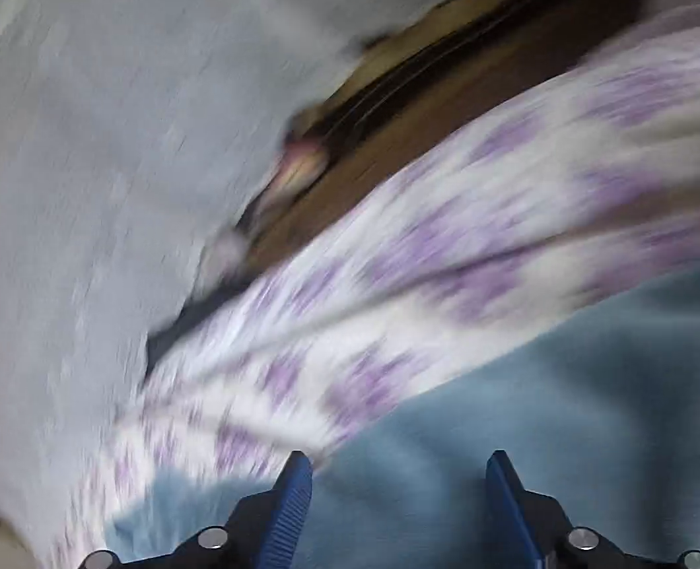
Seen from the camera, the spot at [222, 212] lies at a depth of 55.8 centimetres.
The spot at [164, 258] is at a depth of 58.2 centimetres.
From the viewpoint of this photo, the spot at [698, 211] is 13.1 centimetres away.
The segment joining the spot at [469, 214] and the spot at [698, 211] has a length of 13.1 centimetres.
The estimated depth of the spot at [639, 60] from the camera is 19.4 centimetres.
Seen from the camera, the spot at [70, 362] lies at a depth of 64.2 centimetres.
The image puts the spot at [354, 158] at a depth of 51.8 centimetres.
